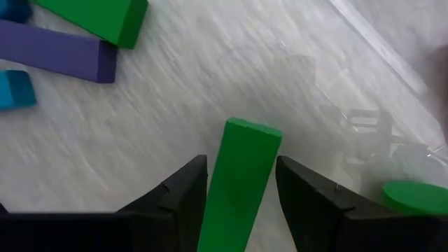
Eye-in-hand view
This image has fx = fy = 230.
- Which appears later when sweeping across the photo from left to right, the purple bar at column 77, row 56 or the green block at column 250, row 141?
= the green block
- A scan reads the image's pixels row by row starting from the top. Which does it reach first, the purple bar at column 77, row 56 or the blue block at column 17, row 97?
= the purple bar
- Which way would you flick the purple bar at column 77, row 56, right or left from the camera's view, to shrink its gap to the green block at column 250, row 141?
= right
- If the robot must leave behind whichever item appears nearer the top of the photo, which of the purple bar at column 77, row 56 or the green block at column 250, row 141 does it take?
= the green block
